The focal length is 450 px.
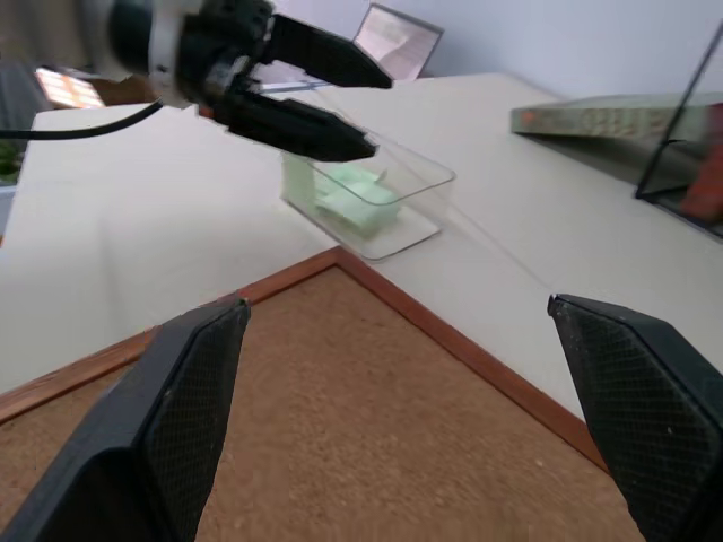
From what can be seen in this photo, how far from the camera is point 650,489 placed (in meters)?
0.068

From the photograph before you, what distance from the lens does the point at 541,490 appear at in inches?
8.33

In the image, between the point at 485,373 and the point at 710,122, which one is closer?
the point at 485,373

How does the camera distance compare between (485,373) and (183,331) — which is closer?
(183,331)

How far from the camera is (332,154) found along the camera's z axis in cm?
23.9

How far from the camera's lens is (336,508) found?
0.198 metres

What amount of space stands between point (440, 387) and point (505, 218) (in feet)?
0.835

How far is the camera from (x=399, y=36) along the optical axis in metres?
1.178

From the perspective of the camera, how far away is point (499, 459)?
223mm

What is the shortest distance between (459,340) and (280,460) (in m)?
0.135

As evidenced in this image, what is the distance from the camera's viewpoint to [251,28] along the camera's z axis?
22.1 cm

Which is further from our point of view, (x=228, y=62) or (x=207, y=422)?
(x=228, y=62)

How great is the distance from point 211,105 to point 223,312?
6.91 inches

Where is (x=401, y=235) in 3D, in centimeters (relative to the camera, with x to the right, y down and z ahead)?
(4.1, -3.4, 40.6)

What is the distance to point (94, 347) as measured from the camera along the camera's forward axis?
287mm

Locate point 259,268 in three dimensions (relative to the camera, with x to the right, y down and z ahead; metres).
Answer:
(-0.080, -0.003, 0.364)

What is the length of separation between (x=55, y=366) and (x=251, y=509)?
0.549 feet

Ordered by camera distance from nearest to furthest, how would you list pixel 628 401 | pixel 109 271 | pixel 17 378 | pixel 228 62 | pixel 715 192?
1. pixel 628 401
2. pixel 228 62
3. pixel 17 378
4. pixel 109 271
5. pixel 715 192

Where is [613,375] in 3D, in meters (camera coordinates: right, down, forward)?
(0.046, 0.018, 0.078)

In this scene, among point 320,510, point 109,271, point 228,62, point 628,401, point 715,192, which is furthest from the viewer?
point 715,192

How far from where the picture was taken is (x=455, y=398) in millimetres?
251

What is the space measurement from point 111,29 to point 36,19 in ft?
0.107

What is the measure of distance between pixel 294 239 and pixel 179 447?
34.0 cm
